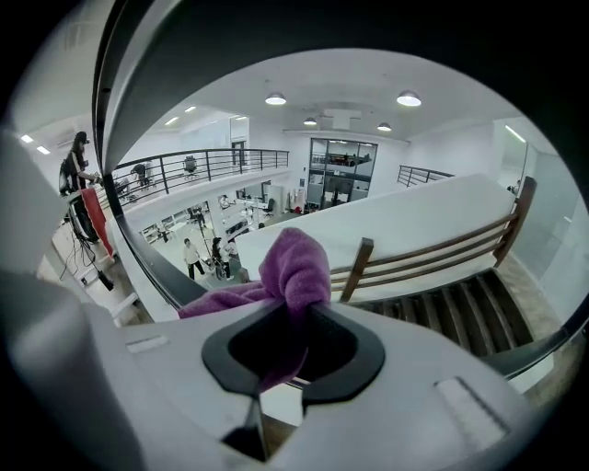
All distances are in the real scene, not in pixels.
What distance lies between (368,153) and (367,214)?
6.330 meters

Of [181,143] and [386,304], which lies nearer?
[386,304]

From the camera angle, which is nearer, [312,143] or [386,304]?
[386,304]

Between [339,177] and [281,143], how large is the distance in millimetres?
3471

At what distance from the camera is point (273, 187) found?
7834 mm

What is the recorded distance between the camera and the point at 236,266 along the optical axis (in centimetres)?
403.3

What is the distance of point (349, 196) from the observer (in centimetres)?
714.7

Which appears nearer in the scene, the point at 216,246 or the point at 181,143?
the point at 216,246

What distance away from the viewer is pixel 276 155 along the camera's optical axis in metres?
5.866

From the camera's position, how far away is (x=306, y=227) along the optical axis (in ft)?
5.935

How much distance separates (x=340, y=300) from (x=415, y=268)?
1128 mm

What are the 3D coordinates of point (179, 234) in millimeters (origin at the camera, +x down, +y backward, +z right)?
(177, -5809, -6047)

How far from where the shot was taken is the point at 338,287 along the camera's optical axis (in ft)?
6.255

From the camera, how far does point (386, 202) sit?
1.287 m

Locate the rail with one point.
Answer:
[152, 262]

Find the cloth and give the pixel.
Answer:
(294, 268)

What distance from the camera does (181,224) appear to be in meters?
6.179

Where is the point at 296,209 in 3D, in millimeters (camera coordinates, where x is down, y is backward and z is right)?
(-1270, -8126, -97)

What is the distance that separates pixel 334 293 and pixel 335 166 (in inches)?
259.28
